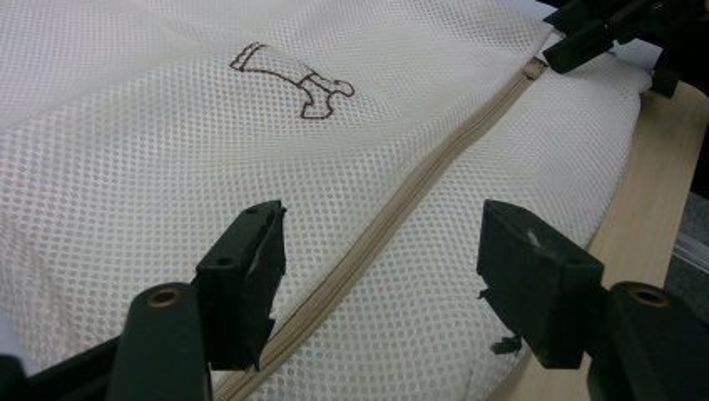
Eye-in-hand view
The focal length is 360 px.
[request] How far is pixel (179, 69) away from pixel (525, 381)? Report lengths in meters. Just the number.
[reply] 0.264
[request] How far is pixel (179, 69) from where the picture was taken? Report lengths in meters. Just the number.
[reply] 0.231
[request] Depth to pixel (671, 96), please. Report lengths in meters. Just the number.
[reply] 0.313
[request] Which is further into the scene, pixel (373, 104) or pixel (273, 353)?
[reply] pixel (373, 104)
